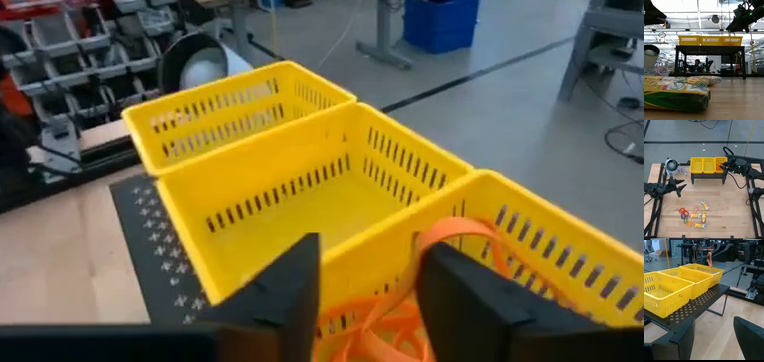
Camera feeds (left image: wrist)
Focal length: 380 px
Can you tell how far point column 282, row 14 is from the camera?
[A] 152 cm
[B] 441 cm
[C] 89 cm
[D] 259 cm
B
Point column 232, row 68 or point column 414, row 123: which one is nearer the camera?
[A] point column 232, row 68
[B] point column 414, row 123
A
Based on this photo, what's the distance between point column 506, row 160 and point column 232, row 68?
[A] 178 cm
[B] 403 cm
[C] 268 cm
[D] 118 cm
A
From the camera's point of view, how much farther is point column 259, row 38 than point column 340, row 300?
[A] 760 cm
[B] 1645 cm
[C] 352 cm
C
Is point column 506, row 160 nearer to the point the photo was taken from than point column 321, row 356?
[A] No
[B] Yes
A
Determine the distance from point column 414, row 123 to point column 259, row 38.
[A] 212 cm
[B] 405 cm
A
